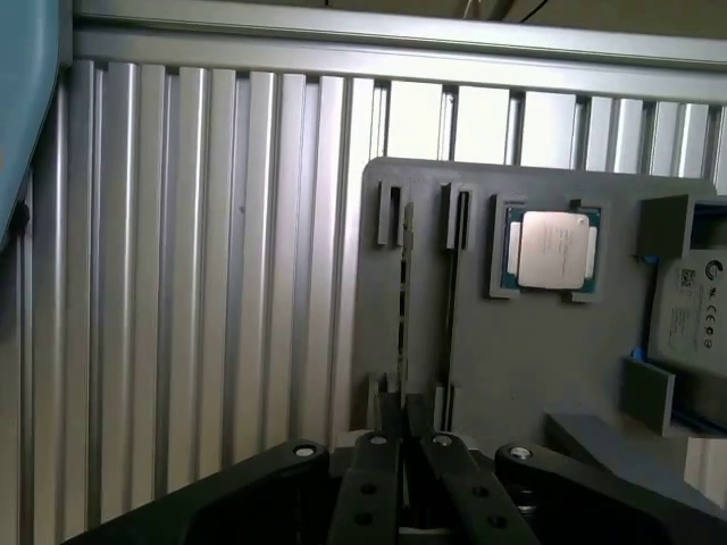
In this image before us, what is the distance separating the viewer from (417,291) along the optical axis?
10.19 inches

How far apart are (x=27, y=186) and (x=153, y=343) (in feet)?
0.378

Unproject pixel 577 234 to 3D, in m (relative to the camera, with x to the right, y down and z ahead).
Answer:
(0.118, -0.024, 0.245)

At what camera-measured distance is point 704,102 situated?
0.866 feet

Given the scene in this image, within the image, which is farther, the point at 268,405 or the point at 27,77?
the point at 268,405

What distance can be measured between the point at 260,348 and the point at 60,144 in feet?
0.536

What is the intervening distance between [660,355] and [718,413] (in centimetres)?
4.3

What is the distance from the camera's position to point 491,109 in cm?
26.0

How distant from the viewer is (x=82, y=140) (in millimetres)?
254

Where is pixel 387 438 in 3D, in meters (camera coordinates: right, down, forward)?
(0.006, 0.041, 0.113)

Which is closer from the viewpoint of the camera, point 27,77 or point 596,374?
point 27,77

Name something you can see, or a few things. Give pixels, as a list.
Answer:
- ram [400, 300]

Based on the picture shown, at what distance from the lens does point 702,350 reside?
22.0 centimetres

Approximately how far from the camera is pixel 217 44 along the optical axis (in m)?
0.253

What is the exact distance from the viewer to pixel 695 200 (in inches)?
8.69

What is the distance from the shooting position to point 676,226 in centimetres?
22.7

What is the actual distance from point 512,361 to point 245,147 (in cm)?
20.1
